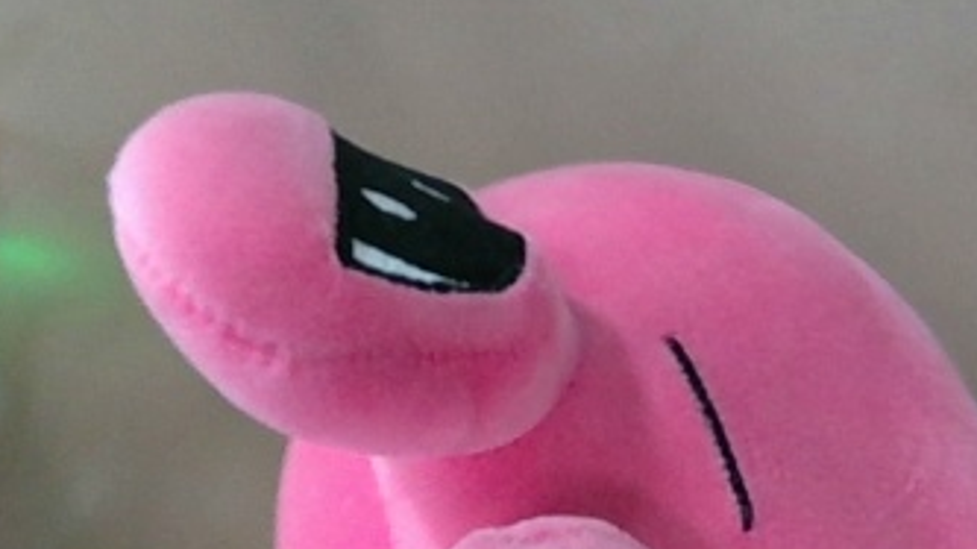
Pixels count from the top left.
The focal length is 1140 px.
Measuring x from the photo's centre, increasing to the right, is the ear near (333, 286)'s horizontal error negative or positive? negative
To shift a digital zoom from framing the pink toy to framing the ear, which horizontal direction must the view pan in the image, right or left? left
